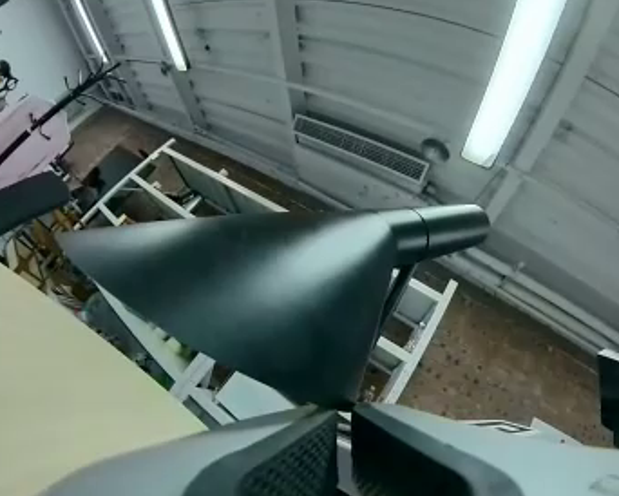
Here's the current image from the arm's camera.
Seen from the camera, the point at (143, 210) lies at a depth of 2.9 m.
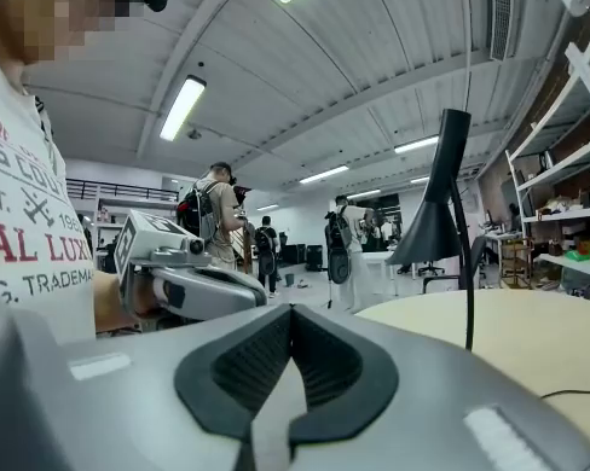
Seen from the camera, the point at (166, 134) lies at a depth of 1.8 m.
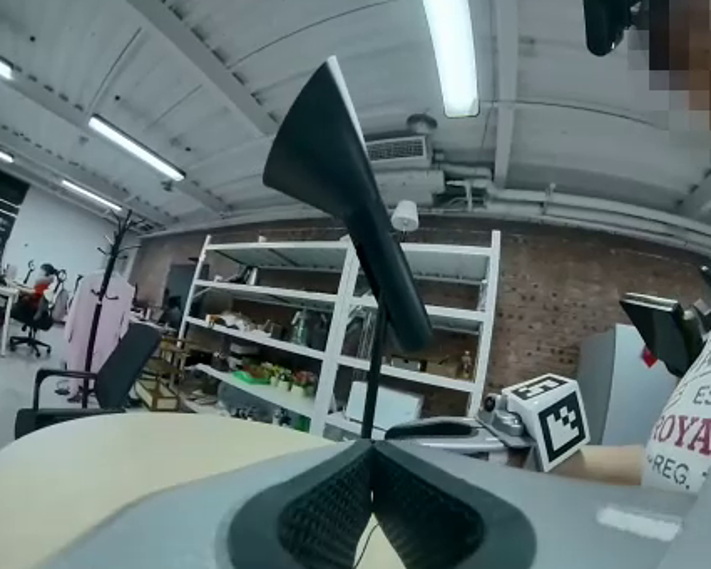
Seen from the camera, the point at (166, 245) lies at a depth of 4.7 m.
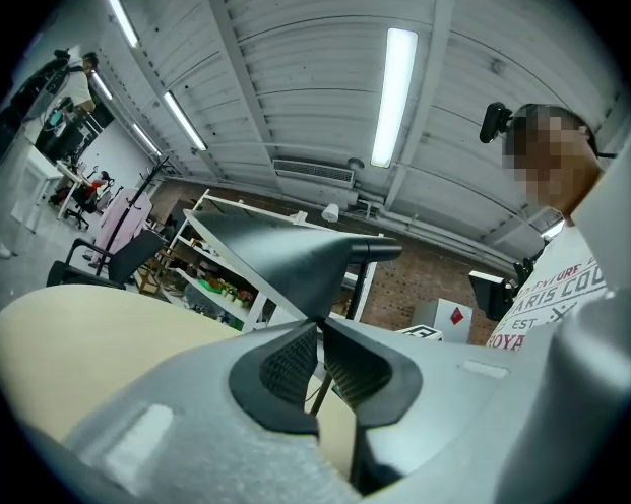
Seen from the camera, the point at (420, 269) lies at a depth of 2.0 m.
